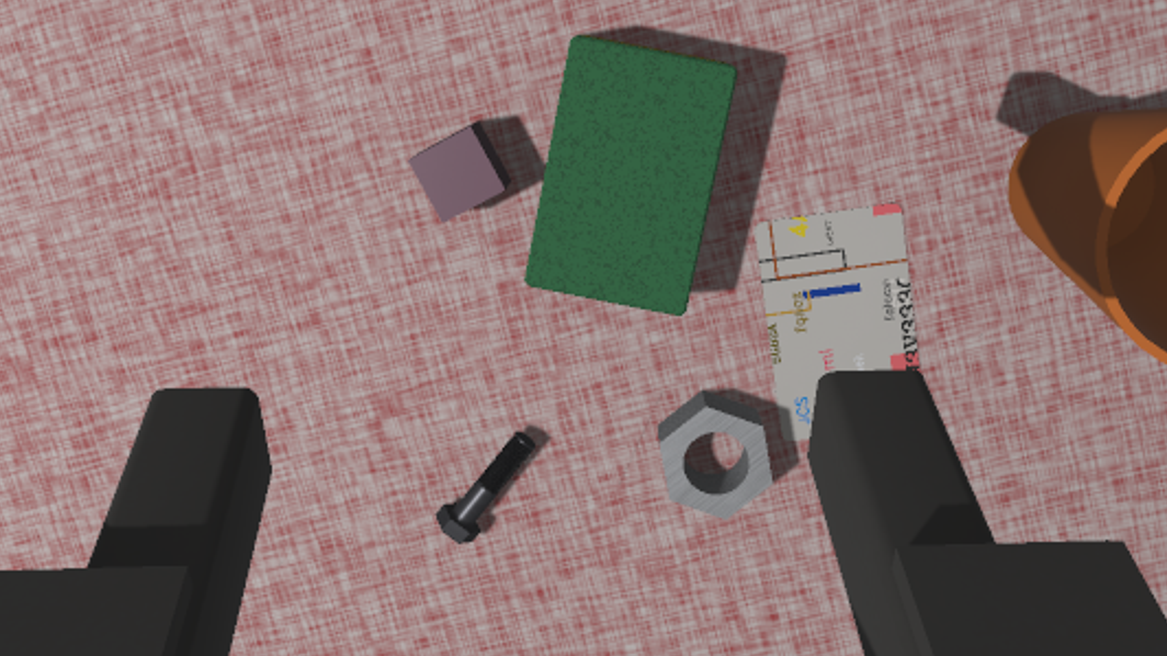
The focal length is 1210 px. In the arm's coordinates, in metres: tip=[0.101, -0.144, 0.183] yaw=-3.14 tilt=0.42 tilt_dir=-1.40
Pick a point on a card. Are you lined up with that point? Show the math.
Card: at (834, 301)
Spot straight below the gripper: (587, 171)
Error right in the image ≈ 0.091 m
Error up in the image ≈ -0.055 m
Image right, in the arm's axes = (cos(yaw), sin(yaw)) = (cos(-3.14), sin(-3.14)) = (-1.000, -0.002)
Image up, in the arm's axes = (-sin(yaw), cos(yaw)) = (0.002, -1.000)
Move = error right × image right + error up × image up = 0.091 × (-1.000, -0.002) + (-0.055) × (0.002, -1.000) = (-0.091, 0.055) m
New position = tip + move = (0.101, -0.144) + (-0.091, 0.055) = (0.010, -0.089) m
Distance to move = √((-0.091)² + 0.055²) = 0.106 m
Lined up (within 0.02 m)? 0.106 ≥ 0.02, so no
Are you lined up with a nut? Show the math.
Nut: at (727, 483)
Spot straight below the gripper: (587, 171)
Error right in the image ≈ 0.050 m
Error up in the image ≈ -0.122 m
Image right, in the arm's axes = (cos(yaw), sin(yaw)) = (cos(-3.14), sin(-3.14)) = (-1.000, -0.002)
Image up, in the arm's axes = (-sin(yaw), cos(yaw)) = (0.002, -1.000)
Move = error right × image right + error up × image up = 0.050 × (-1.000, -0.002) + (-0.122) × (0.002, -1.000) = (-0.050, 0.122) m
New position = tip + move = (0.101, -0.144) + (-0.050, 0.122) = (0.051, -0.022) m
Distance to move = √((-0.050)² + 0.122²) = 0.132 m
Lined up (within 0.02 m)? 0.132 ≥ 0.02, so no
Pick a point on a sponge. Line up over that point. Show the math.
Sponge: at (630, 174)
Spot straight below the gripper: (587, 171)
Error right in the image ≈ 0.015 m
Error up in the image ≈ -0.002 m
Image right, in the arm's axes = (cos(yaw), sin(yaw)) = (cos(-3.14), sin(-3.14)) = (-1.000, -0.002)
Image up, in the arm's axes = (-sin(yaw), cos(yaw)) = (0.002, -1.000)
Move = error right × image right + error up × image up = 0.015 × (-1.000, -0.002) + (-0.002) × (0.002, -1.000) = (-0.015, 0.002) m
New position = tip + move = (0.101, -0.144) + (-0.015, 0.002) = (0.086, -0.142) m
Distance to move = √((-0.015)² + 0.002²) = 0.015 m
Lined up already (within 0.02 m)? 0.015 < 0.02, so yes
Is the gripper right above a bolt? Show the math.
Bolt: at (483, 490)
Spot straight below the gripper: (587, 171)
Error right in the image ≈ -0.042 m
Error up in the image ≈ -0.125 m
Image right, in the arm's axes = (cos(yaw), sin(yaw)) = (cos(-3.14), sin(-3.14)) = (-1.000, -0.002)
Image up, in the arm's axes = (-sin(yaw), cos(yaw)) = (0.002, -1.000)
Move = error right × image right + error up × image up = -0.042 × (-1.000, -0.002) + (-0.125) × (0.002, -1.000) = (0.042, 0.125) m
New position = tip + move = (0.101, -0.144) + (0.042, 0.125) = (0.143, -0.019) m
Distance to move = √(0.042² + 0.125²) = 0.132 m
Lined up (within 0.02 m)? 0.132 ≥ 0.02, so no
